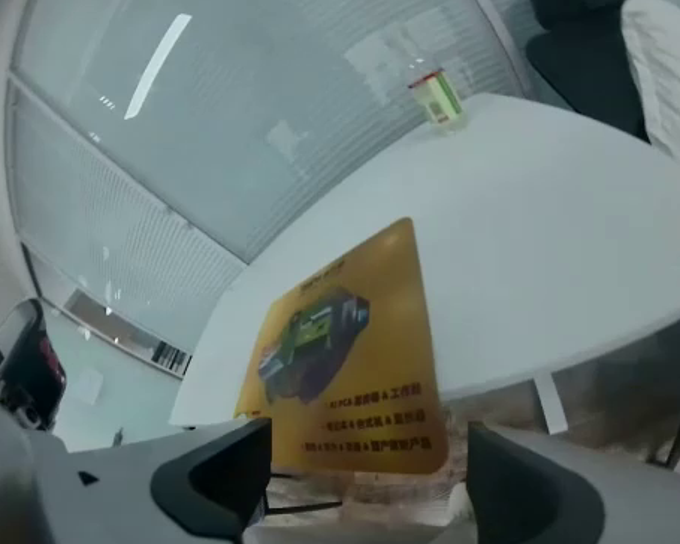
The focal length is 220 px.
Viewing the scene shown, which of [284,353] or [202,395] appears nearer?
[284,353]

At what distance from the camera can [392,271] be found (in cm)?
20.7

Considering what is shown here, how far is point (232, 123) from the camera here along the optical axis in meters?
0.573

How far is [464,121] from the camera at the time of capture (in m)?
0.314

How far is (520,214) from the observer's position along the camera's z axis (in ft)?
0.468

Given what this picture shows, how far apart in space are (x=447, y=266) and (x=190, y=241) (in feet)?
3.093

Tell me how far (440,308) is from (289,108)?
0.643 m

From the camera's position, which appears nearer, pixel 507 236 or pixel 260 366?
pixel 507 236

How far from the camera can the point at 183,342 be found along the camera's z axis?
131.0cm

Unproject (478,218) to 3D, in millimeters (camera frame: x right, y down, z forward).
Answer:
(117, -49, 172)

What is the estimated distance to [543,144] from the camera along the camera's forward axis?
0.558ft

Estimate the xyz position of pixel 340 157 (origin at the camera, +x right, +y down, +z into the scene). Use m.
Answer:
(-0.005, -0.321, 0.617)

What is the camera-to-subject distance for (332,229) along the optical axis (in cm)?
41.0

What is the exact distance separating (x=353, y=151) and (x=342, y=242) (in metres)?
0.392

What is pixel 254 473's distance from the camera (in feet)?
0.188

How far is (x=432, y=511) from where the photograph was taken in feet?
1.528

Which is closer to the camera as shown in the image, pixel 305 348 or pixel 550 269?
pixel 550 269

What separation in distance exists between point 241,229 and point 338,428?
0.783m

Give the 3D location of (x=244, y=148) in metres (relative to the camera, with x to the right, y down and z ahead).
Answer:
(-0.280, -0.362, 0.620)

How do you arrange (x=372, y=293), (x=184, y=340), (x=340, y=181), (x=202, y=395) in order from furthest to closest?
(x=184, y=340)
(x=340, y=181)
(x=202, y=395)
(x=372, y=293)

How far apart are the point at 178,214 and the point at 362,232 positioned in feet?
2.536

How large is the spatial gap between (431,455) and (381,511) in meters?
0.954

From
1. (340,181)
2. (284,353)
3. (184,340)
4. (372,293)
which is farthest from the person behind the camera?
(184,340)
